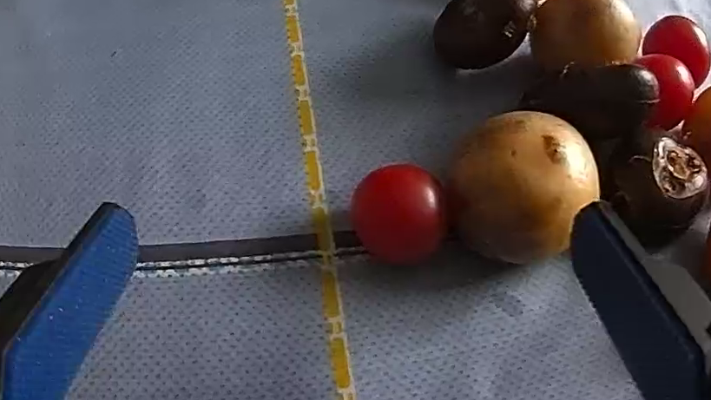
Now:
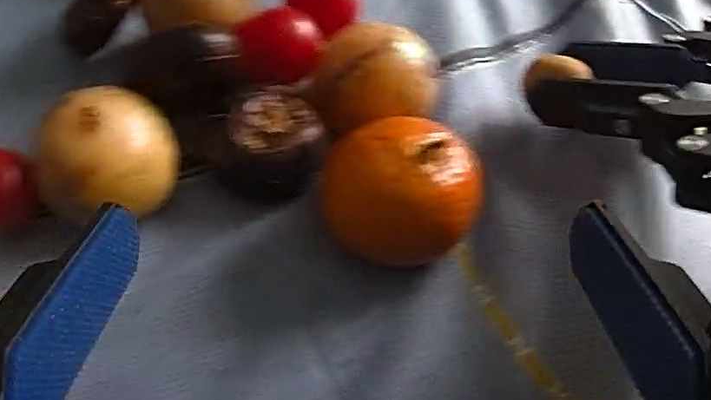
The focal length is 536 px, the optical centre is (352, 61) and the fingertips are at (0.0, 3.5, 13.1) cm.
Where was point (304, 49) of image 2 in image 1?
[687, 99]
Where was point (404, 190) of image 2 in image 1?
out of view
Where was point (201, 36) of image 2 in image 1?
[639, 77]
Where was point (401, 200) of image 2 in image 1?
out of view
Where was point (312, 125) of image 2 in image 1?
[701, 175]
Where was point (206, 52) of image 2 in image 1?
[643, 94]
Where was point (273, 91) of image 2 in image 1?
[669, 138]
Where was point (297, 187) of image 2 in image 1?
[678, 233]
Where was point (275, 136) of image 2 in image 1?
[679, 183]
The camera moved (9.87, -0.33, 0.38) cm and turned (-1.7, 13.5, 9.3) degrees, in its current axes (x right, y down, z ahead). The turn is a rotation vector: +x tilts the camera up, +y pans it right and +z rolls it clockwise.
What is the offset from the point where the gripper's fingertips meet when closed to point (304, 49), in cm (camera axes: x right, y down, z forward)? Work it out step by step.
Match in image 1: (687, 99)
Lens distortion: too large to triangulate
Depth by eye ≈ 19.1 cm
Right of the camera = (x − centre x) × depth / focal length = (304 − 352) × 19.1 / 536 = -1.7 cm
Down from the camera = (y − centre y) × depth / focal length = (49 − 61) × 19.1 / 536 = -0.4 cm
Offset = (right, down, depth) − fingertips = (-1.7, -0.4, 19.1) − (0.0, 3.5, 13.1) = (-1.7, -3.9, 6.0) cm
If I closed now, would that point be between the fingertips? no
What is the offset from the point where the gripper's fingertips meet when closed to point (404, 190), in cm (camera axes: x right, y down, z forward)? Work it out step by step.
Match in image 1: out of view, so can't triangulate
Depth by eye ≈ 13.9 cm
Right of the camera = (x − centre x) × depth / focal length = (404 − 352) × 13.9 / 536 = 1.3 cm
Down from the camera = (y − centre y) × depth / focal length = (190 − 61) × 13.9 / 536 = 3.3 cm
Offset = (right, down, depth) − fingertips = (1.3, 3.3, 13.9) − (0.0, 3.5, 13.1) = (1.3, -0.2, 0.8) cm
If I closed now, would that point be between the fingertips? maybe
